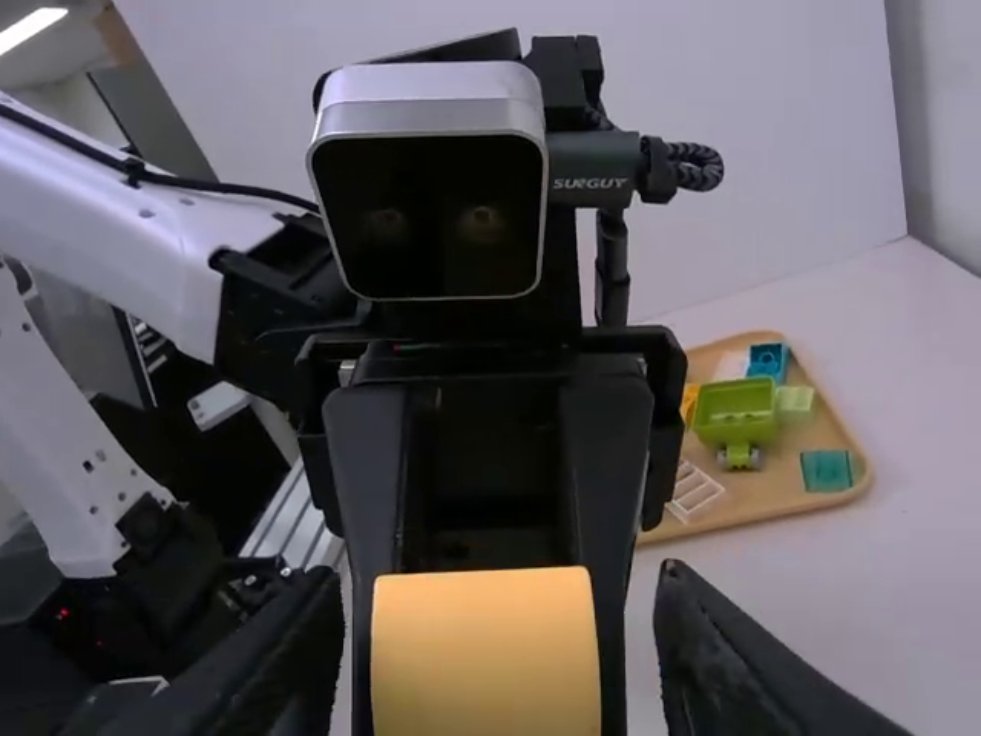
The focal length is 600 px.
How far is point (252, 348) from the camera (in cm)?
23.5
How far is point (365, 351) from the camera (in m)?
0.16
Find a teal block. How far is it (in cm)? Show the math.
Pixel: (826, 471)
Edge pixels: (826, 452), (828, 493)
Apparent span = √((828 - 826)² + (493 - 452)²) = 41 px
Real span ≈ 3.1 cm
Distance from the camera = focal length · real span / apparent span = 600 · 3.1 / 41 = 45.4 cm
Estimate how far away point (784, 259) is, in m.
0.76
